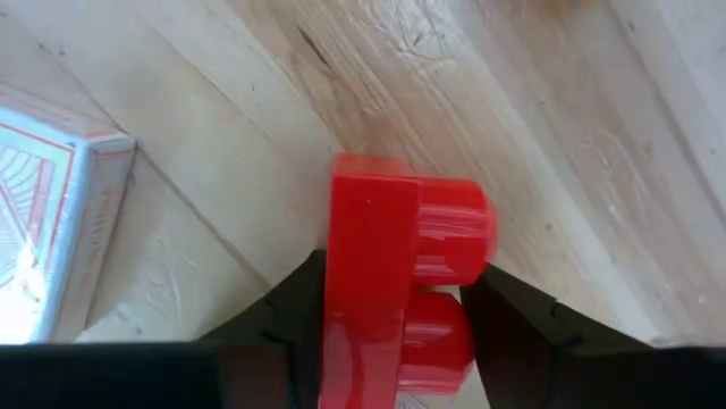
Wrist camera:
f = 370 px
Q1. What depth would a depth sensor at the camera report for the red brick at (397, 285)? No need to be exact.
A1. 3 inches.

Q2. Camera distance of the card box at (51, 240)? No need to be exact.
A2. 3 inches.

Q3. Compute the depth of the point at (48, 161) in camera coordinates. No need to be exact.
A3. 3 inches.

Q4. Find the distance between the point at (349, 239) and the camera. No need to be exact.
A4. 3 inches.

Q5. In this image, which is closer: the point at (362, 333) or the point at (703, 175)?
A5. The point at (362, 333).

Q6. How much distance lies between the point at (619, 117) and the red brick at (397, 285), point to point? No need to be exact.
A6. 3 inches.

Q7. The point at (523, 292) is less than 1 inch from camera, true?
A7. No.

